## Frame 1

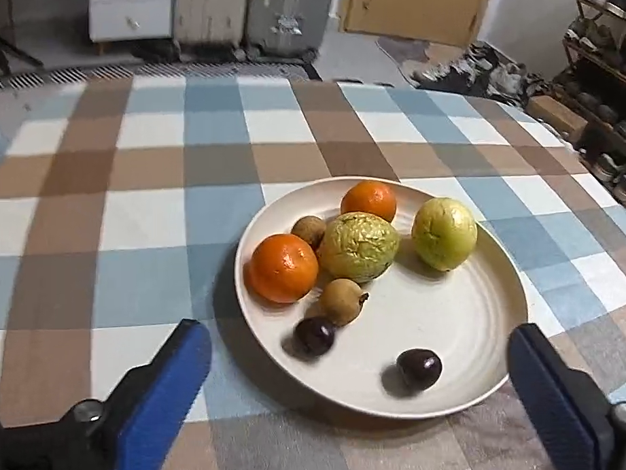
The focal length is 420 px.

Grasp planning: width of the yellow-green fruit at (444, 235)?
approximately 5.0 centimeters

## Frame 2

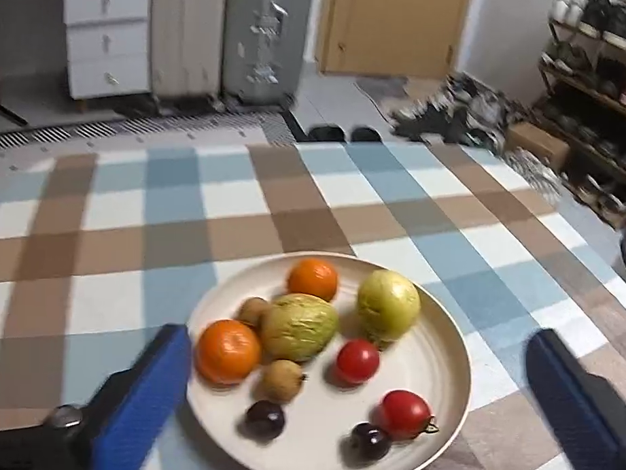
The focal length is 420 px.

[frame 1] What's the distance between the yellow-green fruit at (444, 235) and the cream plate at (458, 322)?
approximately 6.1 centimeters

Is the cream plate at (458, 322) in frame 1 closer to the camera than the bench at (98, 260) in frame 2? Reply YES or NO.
YES

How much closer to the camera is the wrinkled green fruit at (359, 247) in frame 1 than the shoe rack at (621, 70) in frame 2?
112.0 centimeters

